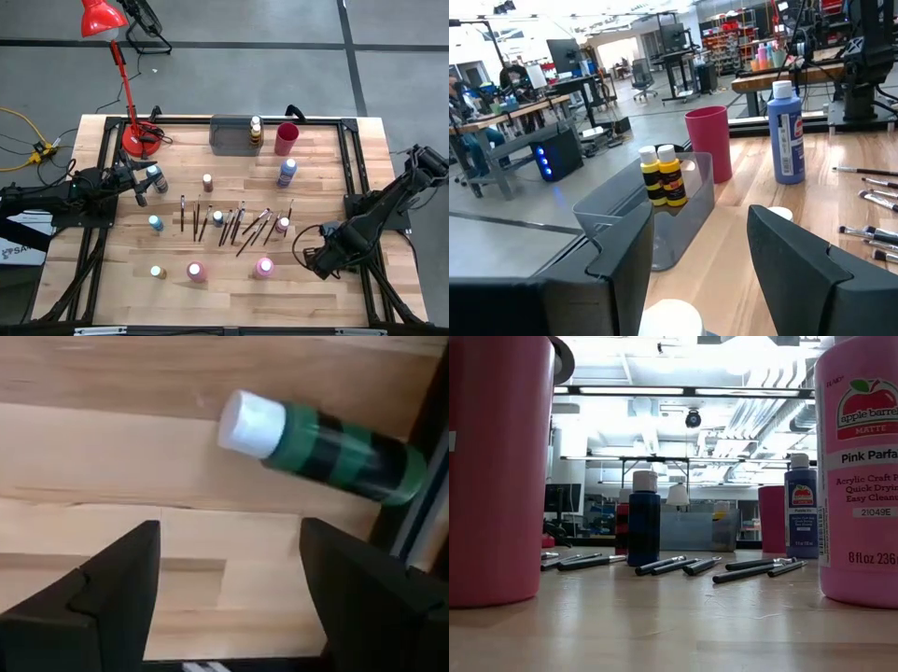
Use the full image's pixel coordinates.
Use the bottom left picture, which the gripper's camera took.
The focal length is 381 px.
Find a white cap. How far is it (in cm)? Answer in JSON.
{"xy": [252, 425], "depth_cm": 17.2}
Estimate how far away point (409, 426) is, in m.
0.212
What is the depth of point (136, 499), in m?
0.214
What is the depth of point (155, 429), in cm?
19.6
